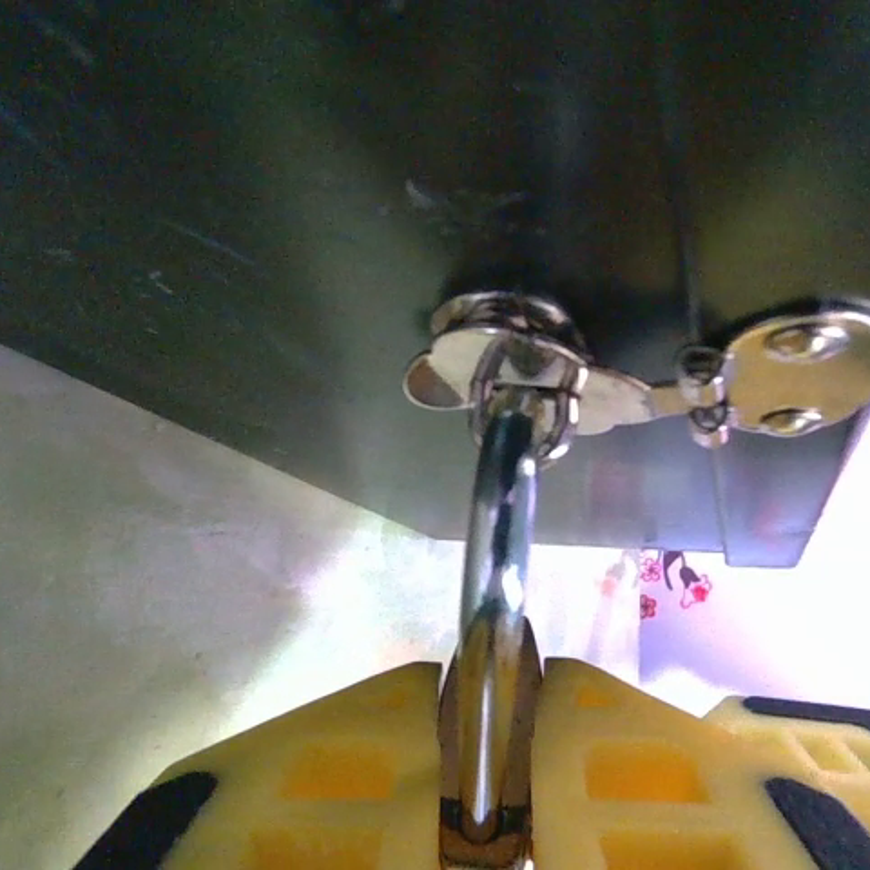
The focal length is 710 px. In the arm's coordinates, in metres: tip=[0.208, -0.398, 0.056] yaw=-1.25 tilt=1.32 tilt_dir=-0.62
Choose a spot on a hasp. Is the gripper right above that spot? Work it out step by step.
Hasp: at (513, 354)
Where the gripper would land: (225, 634)
Gap right in the picture ≈ -0.033 m (measured parallel to the ground, though from here the point appears right of the landing spot)
Gap up in the picture ≈ 0.034 m
Picture right, in the arm's axes = (cos(yaw), sin(yaw)) = (cos(-1.25), sin(-1.25)) = (0.315, -0.949)
Picture up, in the arm's axes = (-sin(yaw), cos(yaw)) = (0.949, 0.315)
Move = gap right * picture right + gap up * picture up = -0.033 * (0.315, -0.949) + 0.034 * (0.949, 0.315) = (0.022, 0.042) m
Target = tip + move = (0.208, -0.398) + (0.022, 0.042) = (0.230, -0.356) m
Length of the move = sqrt(0.022^2 + 0.042^2) = 0.047 m
Lined up (within 0.02 m)? 0.047 >= 0.02, so no
